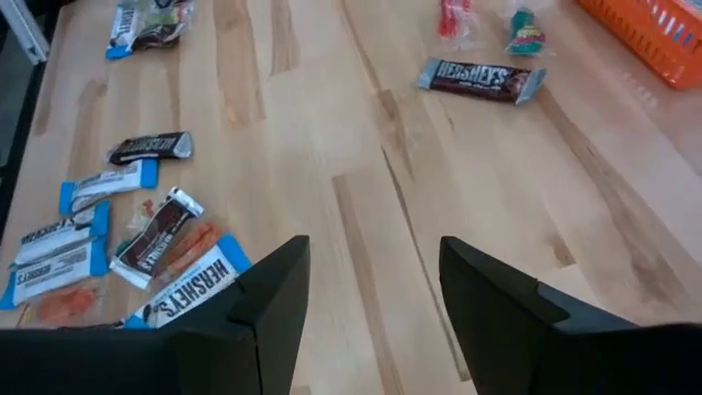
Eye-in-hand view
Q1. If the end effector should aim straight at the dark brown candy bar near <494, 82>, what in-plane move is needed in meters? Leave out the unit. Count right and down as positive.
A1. +0.097, -0.041

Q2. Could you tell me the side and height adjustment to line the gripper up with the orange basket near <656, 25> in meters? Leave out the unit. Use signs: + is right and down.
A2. +0.186, -0.078

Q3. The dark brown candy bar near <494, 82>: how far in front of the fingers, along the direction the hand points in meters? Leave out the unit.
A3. 0.184

